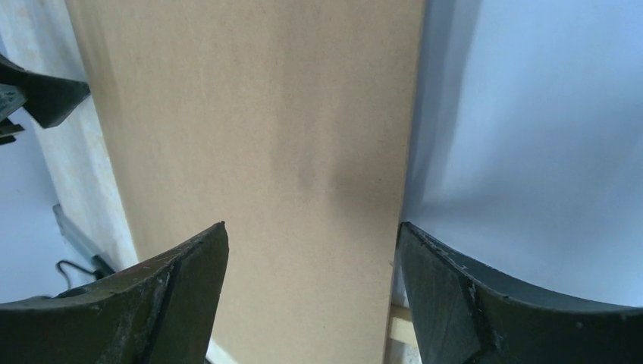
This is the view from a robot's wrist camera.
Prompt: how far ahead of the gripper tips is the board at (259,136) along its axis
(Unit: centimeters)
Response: About 8 centimeters

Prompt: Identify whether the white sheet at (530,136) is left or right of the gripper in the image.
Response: Right

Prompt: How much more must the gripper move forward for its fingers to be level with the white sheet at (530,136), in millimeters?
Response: About 8 millimeters

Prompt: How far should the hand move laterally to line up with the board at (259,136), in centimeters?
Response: Left: 4 centimeters

